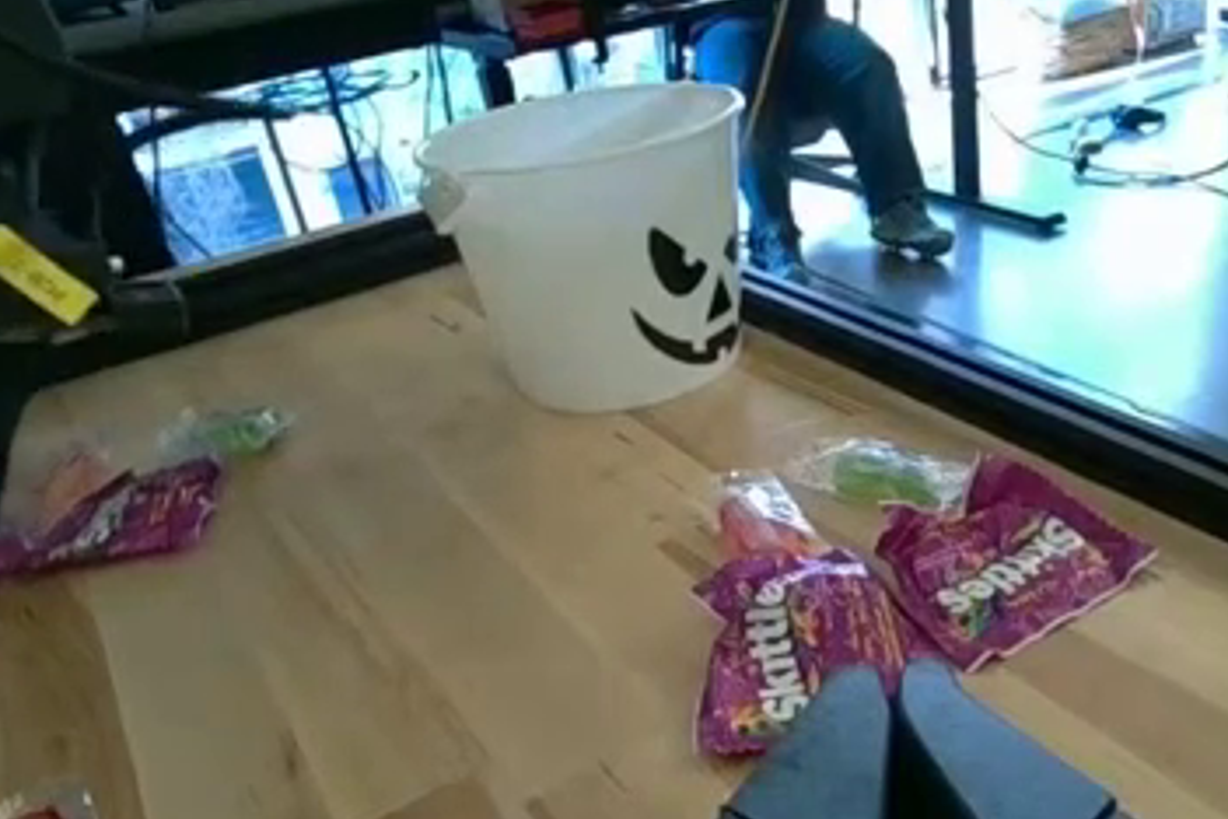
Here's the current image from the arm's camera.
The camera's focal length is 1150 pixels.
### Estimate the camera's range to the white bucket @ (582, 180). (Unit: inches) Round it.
18 inches

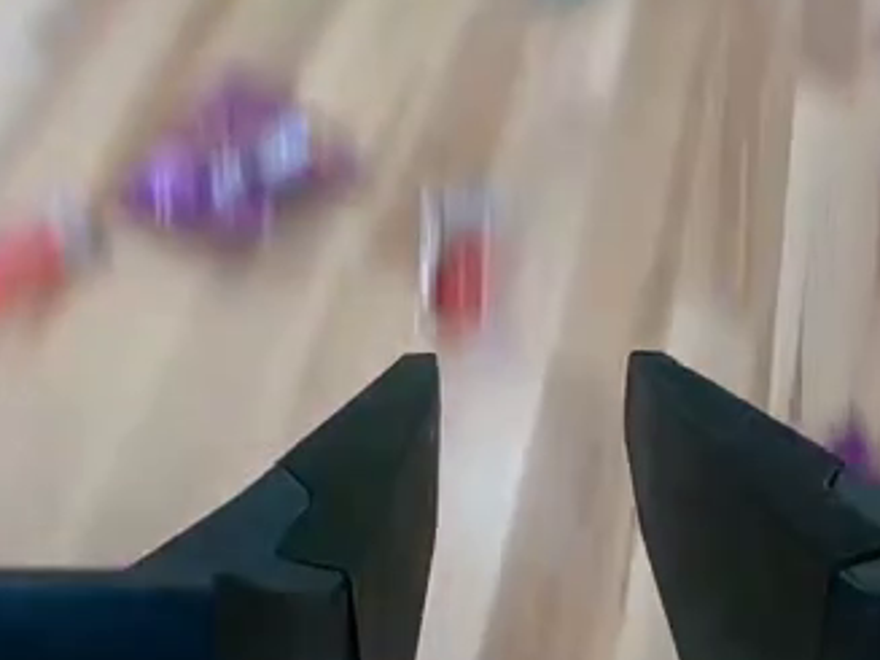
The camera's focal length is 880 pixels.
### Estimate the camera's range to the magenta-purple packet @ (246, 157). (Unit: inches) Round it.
14 inches

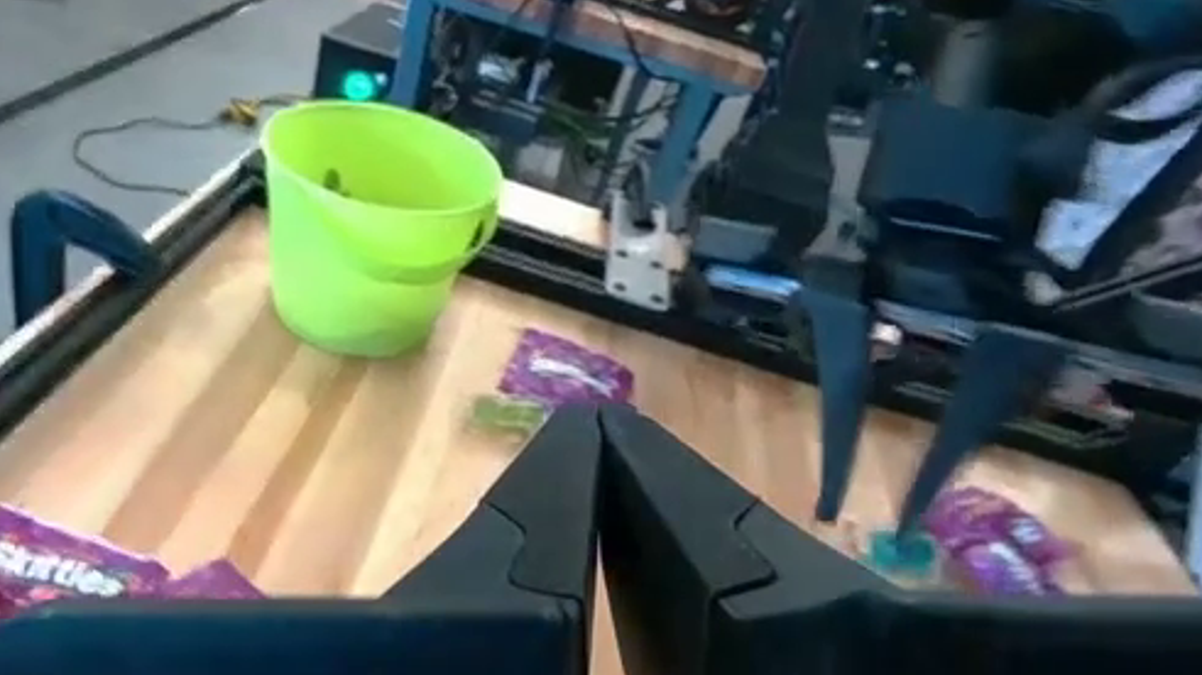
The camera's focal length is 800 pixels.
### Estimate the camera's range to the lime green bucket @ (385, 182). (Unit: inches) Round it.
22 inches

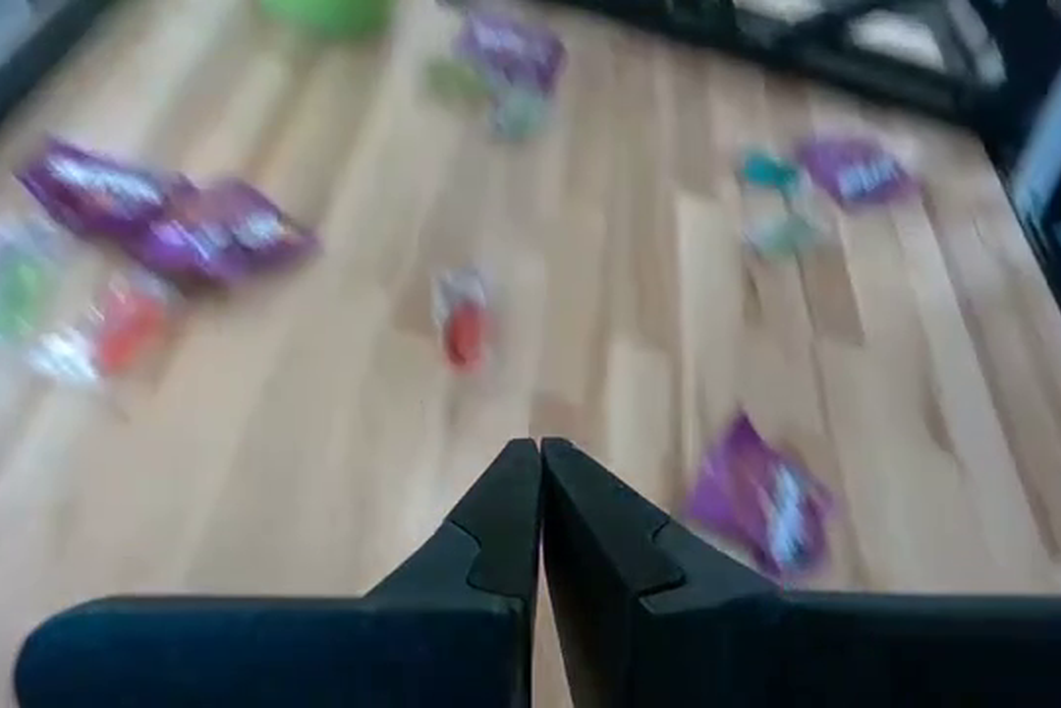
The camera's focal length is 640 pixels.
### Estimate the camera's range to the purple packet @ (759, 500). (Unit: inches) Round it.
13 inches

